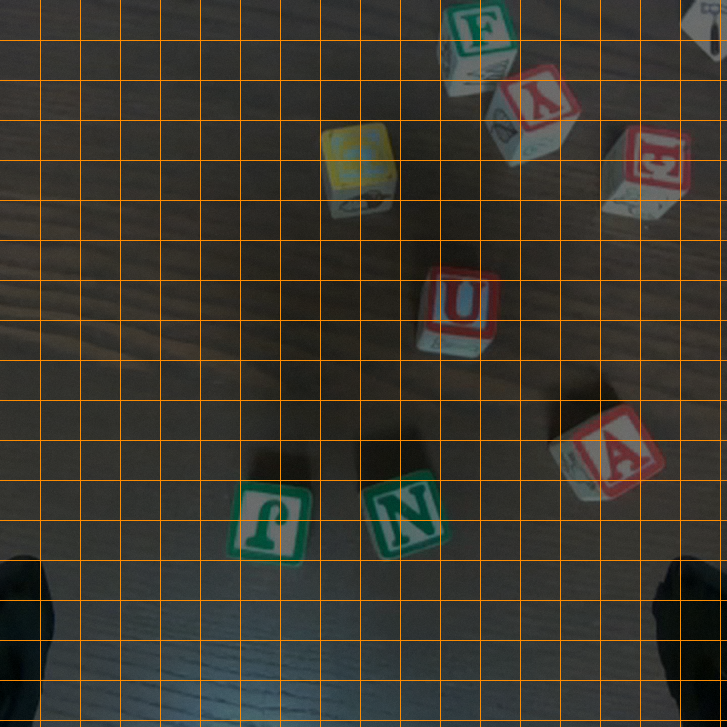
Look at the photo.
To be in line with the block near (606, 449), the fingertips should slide 0.105 m right.
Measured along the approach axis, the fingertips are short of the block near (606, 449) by 0.153 m.
